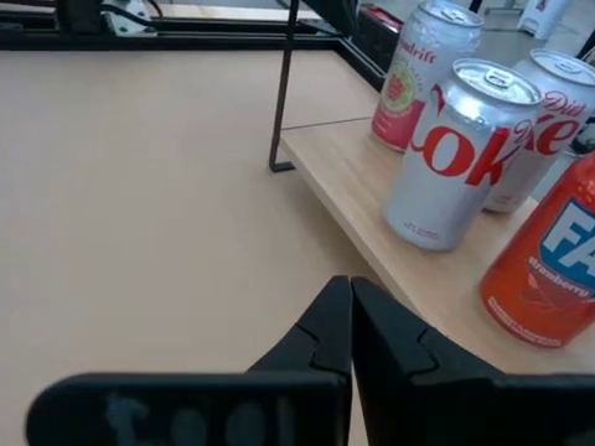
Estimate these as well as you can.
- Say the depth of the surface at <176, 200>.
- Looks like 36.2cm.
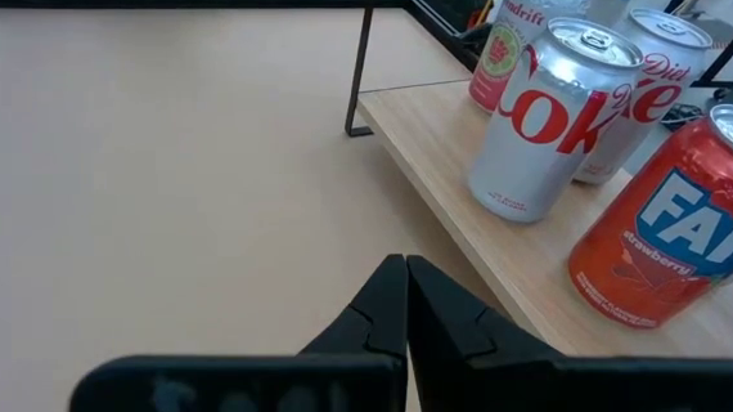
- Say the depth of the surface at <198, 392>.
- Looks like 3.4cm.
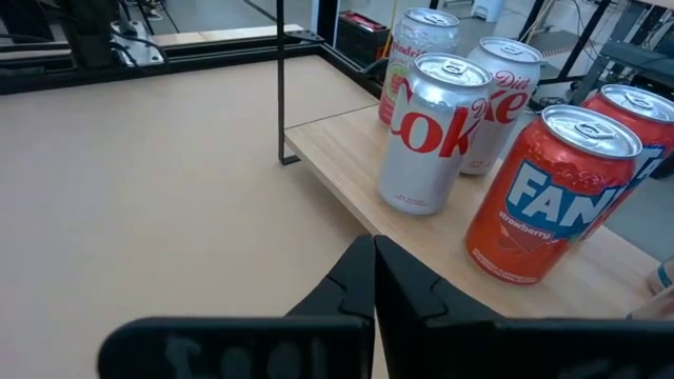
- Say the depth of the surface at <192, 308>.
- Looks like 26.5cm.
